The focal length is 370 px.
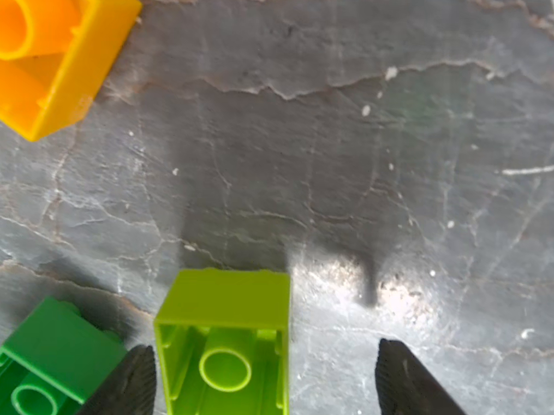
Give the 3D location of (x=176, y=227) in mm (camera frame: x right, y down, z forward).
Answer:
(-29, 5, 105)

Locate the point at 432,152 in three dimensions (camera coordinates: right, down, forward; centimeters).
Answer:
(3.8, -1.3, 9.1)

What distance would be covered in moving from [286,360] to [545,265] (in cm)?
7.3

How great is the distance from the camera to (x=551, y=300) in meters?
0.106

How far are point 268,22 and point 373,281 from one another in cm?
7.1

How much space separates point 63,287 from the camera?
0.117 m

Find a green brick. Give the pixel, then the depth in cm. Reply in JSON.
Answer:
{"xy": [43, 380], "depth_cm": 10.6}

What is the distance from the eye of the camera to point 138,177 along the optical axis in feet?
0.326

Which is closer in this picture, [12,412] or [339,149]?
[339,149]

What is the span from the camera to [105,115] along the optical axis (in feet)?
0.303

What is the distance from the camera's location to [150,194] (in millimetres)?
101

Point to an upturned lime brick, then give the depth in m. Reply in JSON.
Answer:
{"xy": [224, 352], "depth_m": 0.093}

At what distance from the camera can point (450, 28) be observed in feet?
0.258

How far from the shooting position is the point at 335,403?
0.422 ft

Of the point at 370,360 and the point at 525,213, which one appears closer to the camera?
the point at 525,213

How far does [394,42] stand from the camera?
81 millimetres

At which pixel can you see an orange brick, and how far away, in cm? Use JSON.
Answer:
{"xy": [15, 13], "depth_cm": 6.7}

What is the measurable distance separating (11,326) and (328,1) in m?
0.137
